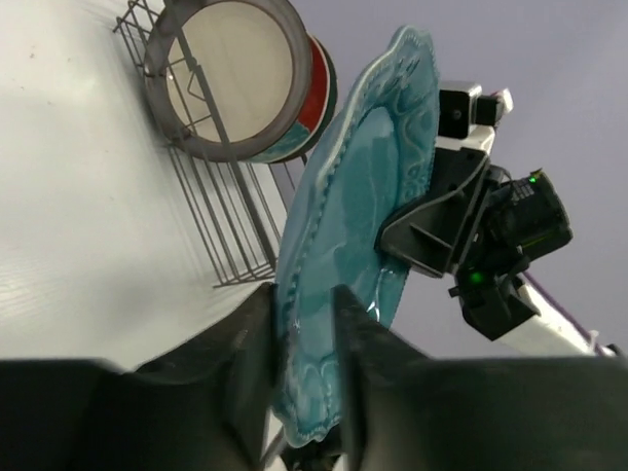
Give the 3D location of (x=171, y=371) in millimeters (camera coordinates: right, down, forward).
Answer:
(-24, 23, 69)

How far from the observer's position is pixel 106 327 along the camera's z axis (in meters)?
0.36

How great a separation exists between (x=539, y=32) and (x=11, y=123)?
773 millimetres

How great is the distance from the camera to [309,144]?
60.0cm

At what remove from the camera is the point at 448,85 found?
33.1cm

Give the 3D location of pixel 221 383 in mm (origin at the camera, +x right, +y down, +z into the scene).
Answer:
(-15, 24, 64)

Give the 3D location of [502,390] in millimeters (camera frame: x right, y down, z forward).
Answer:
(15, 13, 32)

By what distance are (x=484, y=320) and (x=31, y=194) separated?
0.43 meters

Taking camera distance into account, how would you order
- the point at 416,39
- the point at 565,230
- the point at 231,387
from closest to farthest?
the point at 231,387, the point at 416,39, the point at 565,230

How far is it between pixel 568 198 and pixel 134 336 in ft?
2.37

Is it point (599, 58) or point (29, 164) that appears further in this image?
point (599, 58)

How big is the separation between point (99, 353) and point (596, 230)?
77.5 cm

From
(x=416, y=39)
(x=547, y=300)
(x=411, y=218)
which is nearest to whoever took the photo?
(x=416, y=39)

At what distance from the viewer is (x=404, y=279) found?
0.951 ft

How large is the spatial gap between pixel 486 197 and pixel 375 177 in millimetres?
136

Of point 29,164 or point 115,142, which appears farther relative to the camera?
point 115,142

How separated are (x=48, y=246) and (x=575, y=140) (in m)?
0.78

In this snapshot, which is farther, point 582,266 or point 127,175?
point 582,266

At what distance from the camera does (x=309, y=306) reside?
0.17 meters

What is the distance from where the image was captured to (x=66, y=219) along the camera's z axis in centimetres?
36.5

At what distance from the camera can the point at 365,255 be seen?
23.5 cm

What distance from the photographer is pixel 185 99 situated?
19.60 inches

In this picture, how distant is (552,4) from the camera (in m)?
0.67
